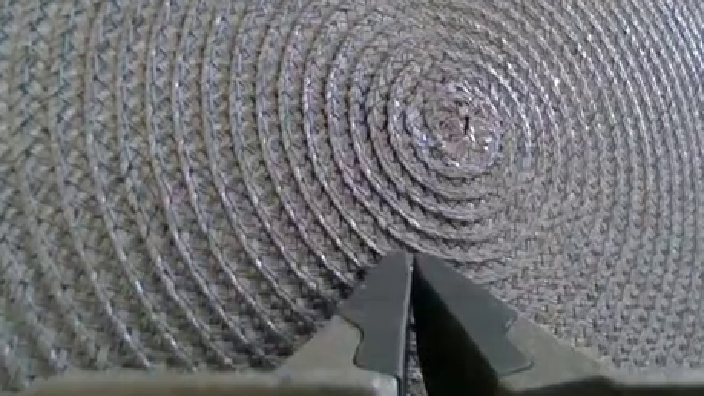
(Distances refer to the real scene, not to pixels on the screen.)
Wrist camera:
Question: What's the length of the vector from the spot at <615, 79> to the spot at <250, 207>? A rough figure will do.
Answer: Roughly 13 centimeters

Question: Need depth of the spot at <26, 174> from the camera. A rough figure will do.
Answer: Roughly 9 centimeters

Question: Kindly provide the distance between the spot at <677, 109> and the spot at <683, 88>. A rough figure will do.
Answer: Roughly 1 centimeter

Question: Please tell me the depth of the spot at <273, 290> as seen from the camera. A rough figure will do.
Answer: Roughly 10 centimeters

